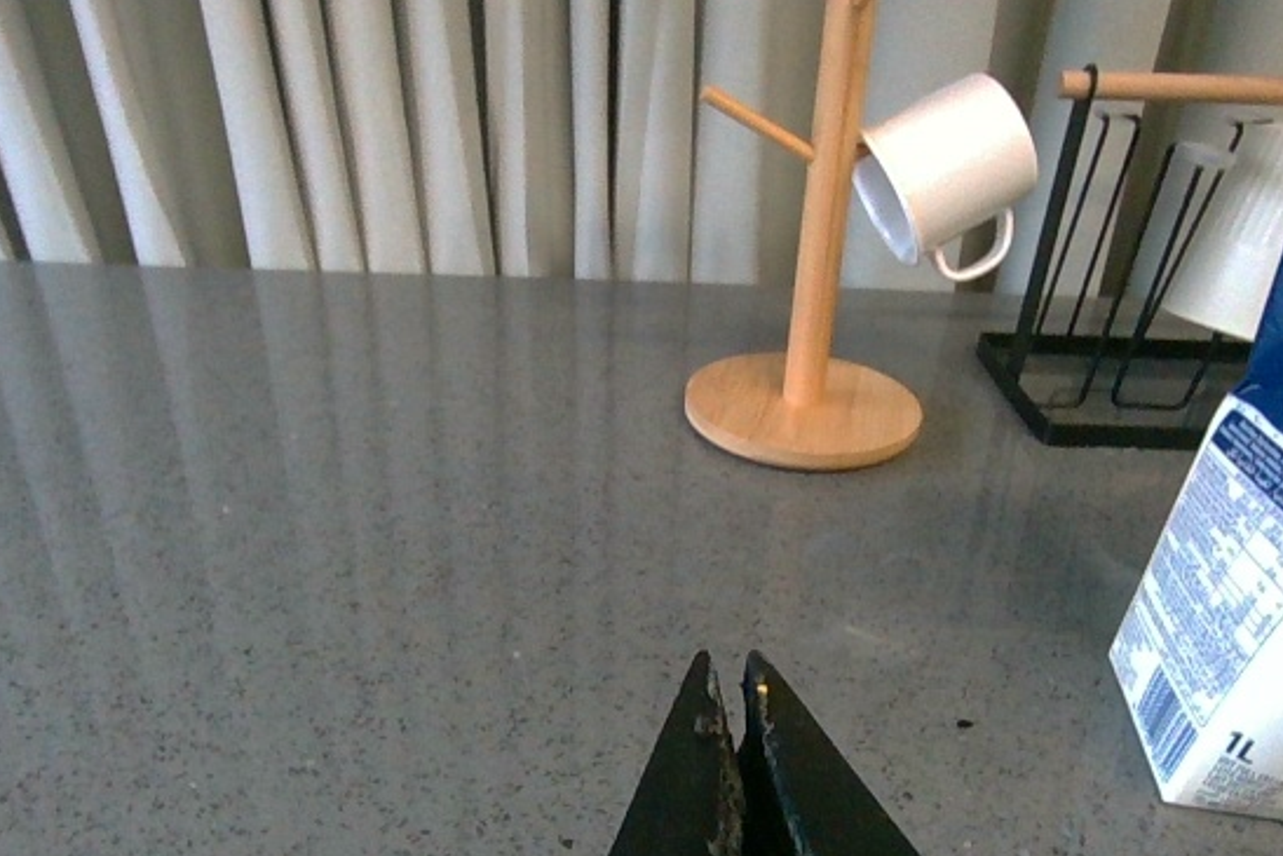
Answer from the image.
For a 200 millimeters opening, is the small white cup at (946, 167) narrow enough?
Yes.

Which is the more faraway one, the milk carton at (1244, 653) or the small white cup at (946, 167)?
the small white cup

